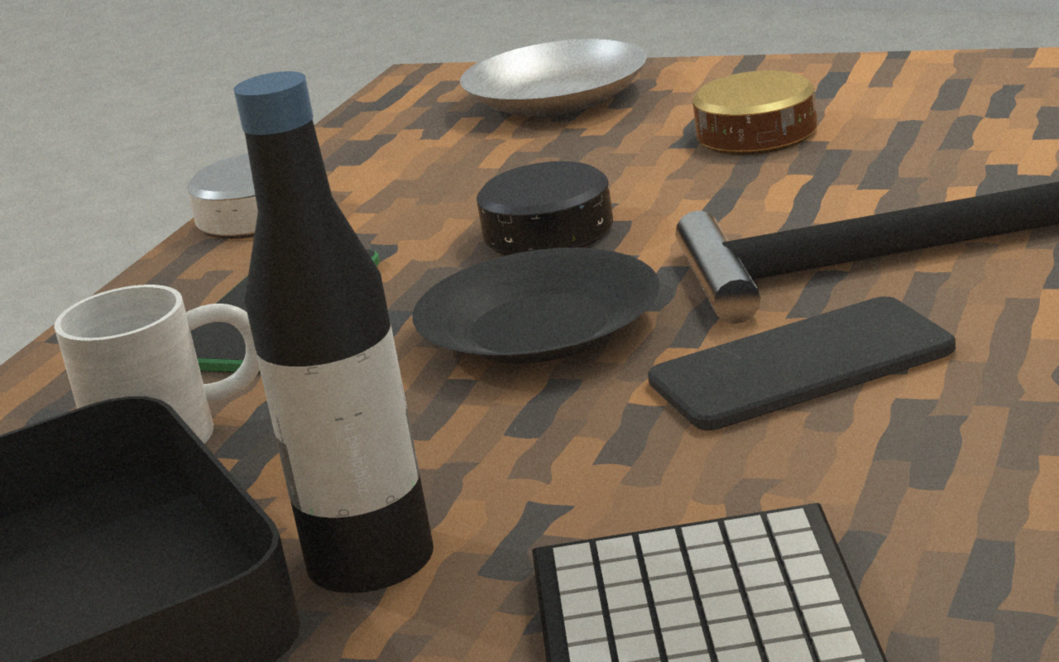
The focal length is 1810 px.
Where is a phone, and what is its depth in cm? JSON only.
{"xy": [798, 362], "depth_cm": 94.2}
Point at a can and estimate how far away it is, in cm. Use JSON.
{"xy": [545, 207], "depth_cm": 112.3}
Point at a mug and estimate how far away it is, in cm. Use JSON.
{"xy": [148, 351], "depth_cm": 93.3}
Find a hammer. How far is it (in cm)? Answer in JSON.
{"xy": [848, 241], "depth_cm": 104.8}
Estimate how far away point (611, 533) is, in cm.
83.2
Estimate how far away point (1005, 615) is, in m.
0.733
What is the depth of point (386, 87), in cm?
151.8
